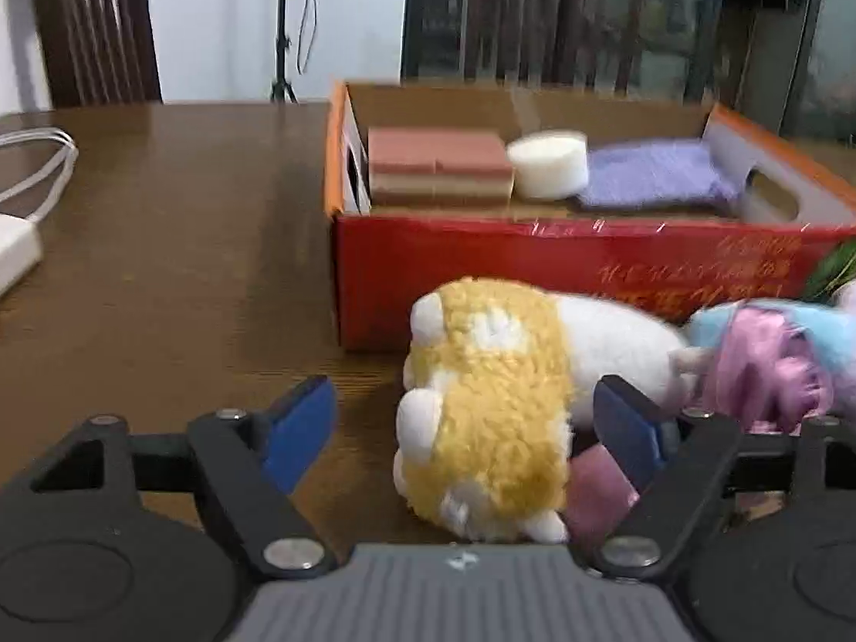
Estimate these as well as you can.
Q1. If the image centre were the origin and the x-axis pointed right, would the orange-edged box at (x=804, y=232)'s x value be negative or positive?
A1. positive

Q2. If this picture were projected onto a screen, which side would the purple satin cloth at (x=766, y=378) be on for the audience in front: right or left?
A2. right

